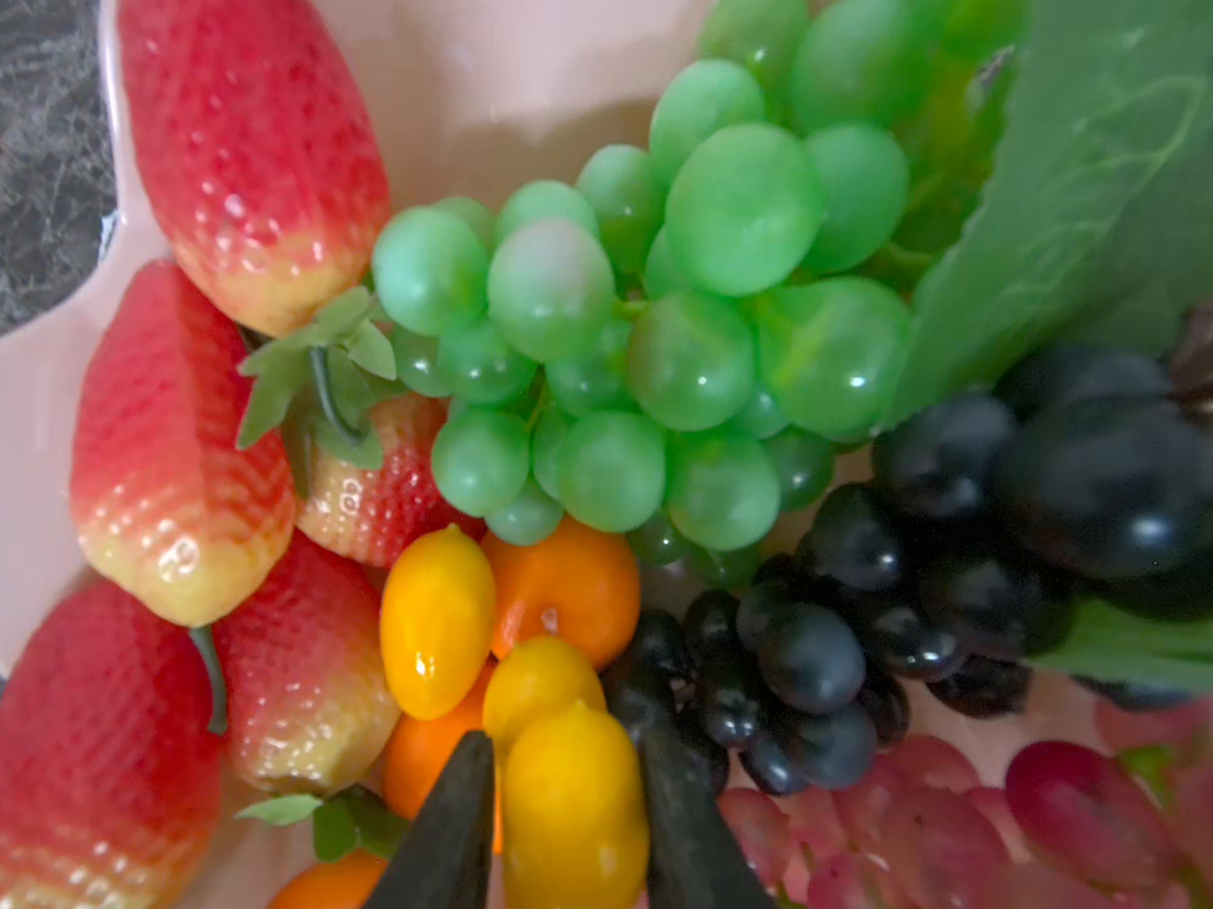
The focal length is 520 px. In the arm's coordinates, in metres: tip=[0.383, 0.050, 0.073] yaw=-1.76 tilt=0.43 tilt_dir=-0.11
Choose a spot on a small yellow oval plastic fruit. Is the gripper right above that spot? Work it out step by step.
Small yellow oval plastic fruit: pixel (574, 810)
Going straight down, the gripper lands at: (562, 757)
Error right in the picture ≈ 0.002 m
Error up in the picture ≈ 0.004 m
Picture right, in the arm's axes = (cos(yaw), sin(yaw)) = (cos(-1.76), sin(-1.76)) = (-0.188, -0.982)
Picture up, in the arm's axes = (-sin(yaw), cos(yaw)) = (0.982, -0.188)
Move = error right × picture right + error up × picture up = 0.002 × (-0.188, -0.982) + 0.004 × (0.982, -0.188) = (0.004, -0.003) m
Target = tip + move = (0.383, 0.050) + (0.004, -0.003) = (0.387, 0.047) m
Length of the move = √(0.004² + (-0.003)²) = 0.005 m
Lined up (within 0.02 m)? 0.005 < 0.02, so yes
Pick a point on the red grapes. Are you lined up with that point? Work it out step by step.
Red grapes: pixel (1030, 827)
Going straight down, the gripper lands at: (562, 757)
Error right in the picture ≈ 0.075 m
Error up in the picture ≈ -0.005 m
Picture right, in the arm's axes = (cos(yaw), sin(yaw)) = (cos(-1.76), sin(-1.76)) = (-0.188, -0.982)
Picture up, in the arm's axes = (-sin(yaw), cos(yaw)) = (0.982, -0.188)
Move = error right × picture right + error up × picture up = 0.075 × (-0.188, -0.982) + (-0.005) × (0.982, -0.188) = (-0.019, -0.073) m
Target = tip + move = (0.383, 0.050) + (-0.019, -0.073) = (0.364, -0.023) m
Length of the move = √((-0.019)² + (-0.073)²) = 0.075 m
Lined up (within 0.02 m)? 0.075 ≥ 0.02, so no
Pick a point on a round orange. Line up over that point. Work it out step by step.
Round orange: pixel (574, 585)
Going straight down, the gripper lands at: (562, 757)
Error right in the picture ≈ 0.002 m
Error up in the picture ≈ 0.023 m
Picture right, in the arm's axes = (cos(yaw), sin(yaw)) = (cos(-1.76), sin(-1.76)) = (-0.188, -0.982)
Picture up, in the arm's axes = (-sin(yaw), cos(yaw)) = (0.982, -0.188)
Move = error right × picture right + error up × picture up = 0.002 × (-0.188, -0.982) + 0.023 × (0.982, -0.188) = (0.022, -0.006) m
Target = tip + move = (0.383, 0.050) + (0.022, -0.006) = (0.405, 0.044) m
Length of the move = √(0.022² + (-0.006)²) = 0.023 m
Lined up already (within 0.02 m)? 0.023 ≥ 0.02, so no
